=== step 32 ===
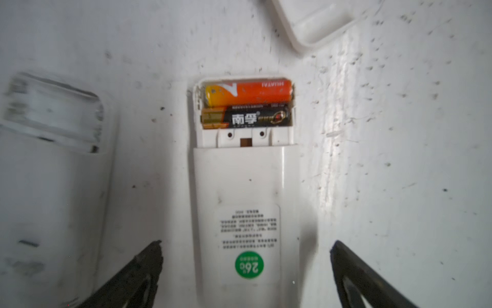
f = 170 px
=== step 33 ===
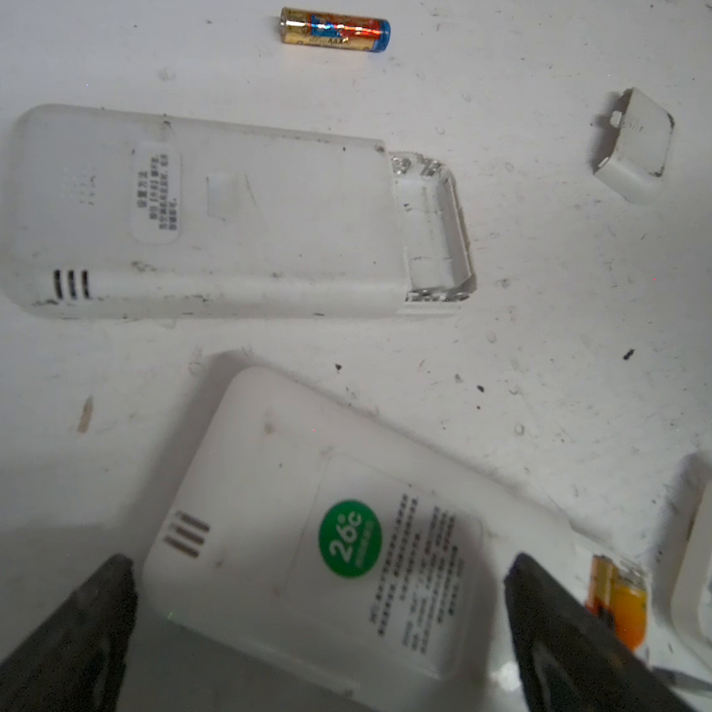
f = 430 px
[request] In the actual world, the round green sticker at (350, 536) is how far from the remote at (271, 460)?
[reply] About 0.9 inches apart.
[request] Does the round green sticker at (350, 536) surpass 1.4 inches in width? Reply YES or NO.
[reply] NO
